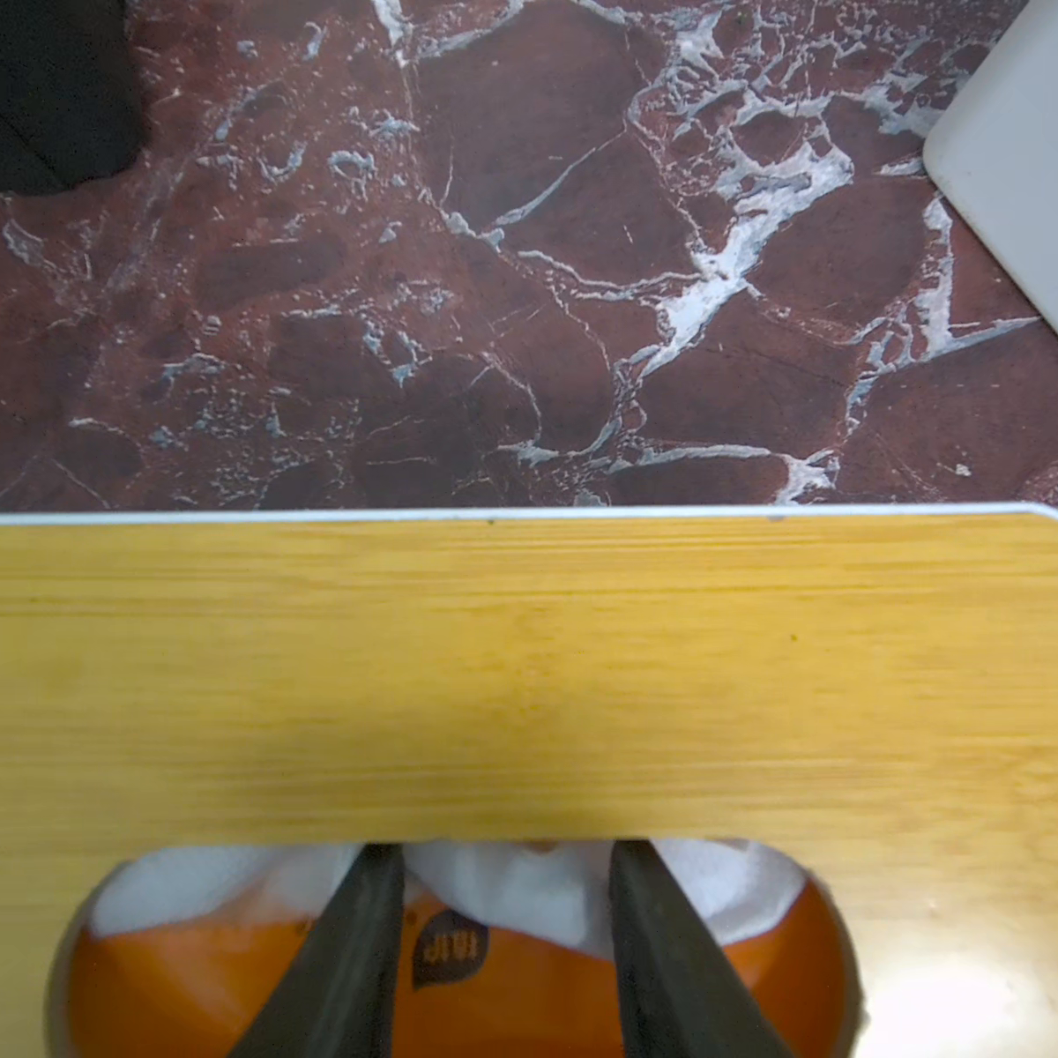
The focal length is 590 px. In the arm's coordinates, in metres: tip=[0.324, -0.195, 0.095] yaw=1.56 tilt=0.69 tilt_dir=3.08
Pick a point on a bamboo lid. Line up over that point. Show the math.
Bamboo lid: pixel (447, 659)
Spot straight below the gripper: (506, 862)
Error right in the picture: about -0.009 m
Error up in the picture: about 0.030 m
Picture right, in the arm's axes = (cos(yaw), sin(yaw)) = (cos(1.56), sin(1.56)) = (0.011, 1.000)
Picture up, in the arm's axes = (-sin(yaw), cos(yaw)) = (-1.000, 0.011)
Move = error right * picture right + error up * picture up = -0.009 * (0.011, 1.000) + 0.030 * (-1.000, 0.011) = (-0.030, -0.009) m
Target = tip + move = (0.324, -0.195) + (-0.030, -0.009) = (0.294, -0.204) m
Length of the move = sqrt((-0.030)^2 + (-0.009)^2) = 0.031 m
Lined up already (within 0.02 m)? 0.031 >= 0.02, so no
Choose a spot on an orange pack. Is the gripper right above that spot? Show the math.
Orange pack: pixel (540, 998)
Spot straight below the gripper: (506, 862)
Error right in the picture: about 0.005 m
Error up in the picture: about -0.020 m
Picture right, in the arm's axes = (cos(yaw), sin(yaw)) = (cos(1.56), sin(1.56)) = (0.011, 1.000)
Picture up, in the arm's axes = (-sin(yaw), cos(yaw)) = (-1.000, 0.011)
Move = error right * picture right + error up * picture up = 0.005 * (0.011, 1.000) + (-0.020) * (-1.000, 0.011) = (0.020, 0.005) m
Target = tip + move = (0.324, -0.195) + (0.020, 0.005) = (0.344, -0.190) m
Length of the move = sqrt(0.020^2 + 0.005^2) = 0.021 m
Lined up (within 0.02 m)? 0.021 >= 0.02, so no
